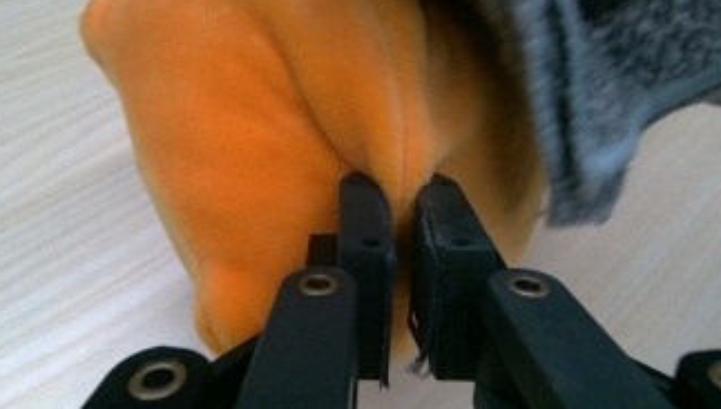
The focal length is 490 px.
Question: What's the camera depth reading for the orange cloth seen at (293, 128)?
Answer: Roughly 3.9 inches.

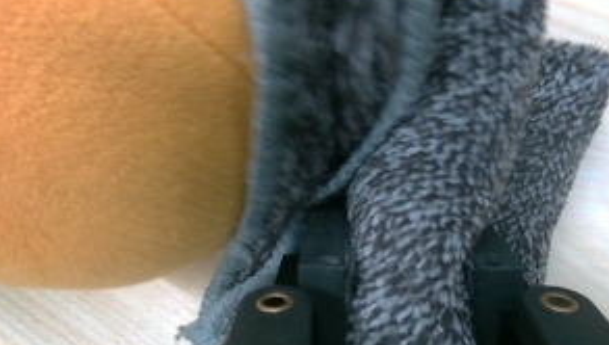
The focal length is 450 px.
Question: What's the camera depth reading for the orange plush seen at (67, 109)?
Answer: Roughly 3.4 inches.

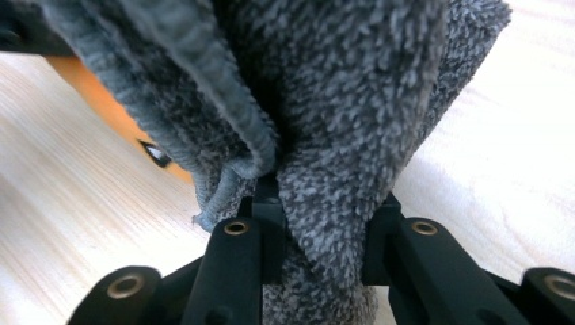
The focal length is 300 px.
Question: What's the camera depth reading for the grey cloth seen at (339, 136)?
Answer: Roughly 2.6 inches.

